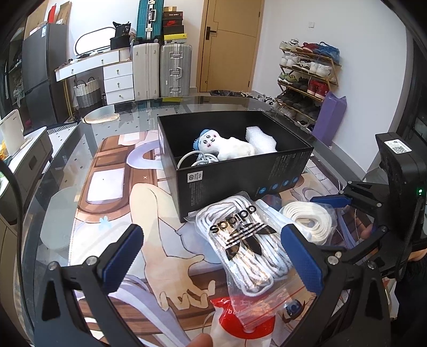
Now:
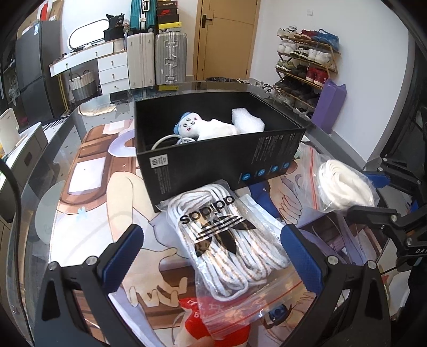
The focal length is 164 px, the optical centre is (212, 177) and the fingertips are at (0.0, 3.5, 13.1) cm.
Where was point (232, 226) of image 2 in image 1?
[256, 232]
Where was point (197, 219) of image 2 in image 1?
[225, 227]
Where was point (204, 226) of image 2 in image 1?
[232, 234]
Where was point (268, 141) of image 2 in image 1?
[283, 159]
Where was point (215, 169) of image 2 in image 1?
[238, 183]
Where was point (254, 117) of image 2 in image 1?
[266, 135]
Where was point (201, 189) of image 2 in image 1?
[226, 201]
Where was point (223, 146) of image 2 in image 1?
[248, 164]
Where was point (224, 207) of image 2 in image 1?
[247, 216]
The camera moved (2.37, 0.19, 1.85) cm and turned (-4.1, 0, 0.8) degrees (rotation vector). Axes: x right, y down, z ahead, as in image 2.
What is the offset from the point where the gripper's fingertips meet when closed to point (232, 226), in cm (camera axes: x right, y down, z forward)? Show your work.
Match in image 1: (256, 232)
Lens distortion: too large to triangulate
Depth by eye ≈ 11.2 cm
Right of the camera = (x − centre x) × depth ÷ focal length = (232 − 212) × 11.2 ÷ 164 = 1.4 cm
Down from the camera = (y − centre y) × depth ÷ focal length = (226 − 177) × 11.2 ÷ 164 = 3.3 cm
Offset = (right, down, depth) − fingertips = (1.4, 3.3, 11.2) − (0.0, 3.5, 13.1) = (1.4, -0.2, -1.9) cm
Between the fingers? yes
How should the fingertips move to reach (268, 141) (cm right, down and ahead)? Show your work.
Match in image 1: (283, 159)
Lens distortion: too large to triangulate
Depth by eye ≈ 14.9 cm
Right of the camera ≈ 5.4 cm
Down from the camera ≈ -3.5 cm
Offset = (right, down, depth) − fingertips = (5.4, -3.5, 14.9) − (0.0, 3.5, 13.1) = (5.4, -7.0, 1.8) cm
Between the fingers? no
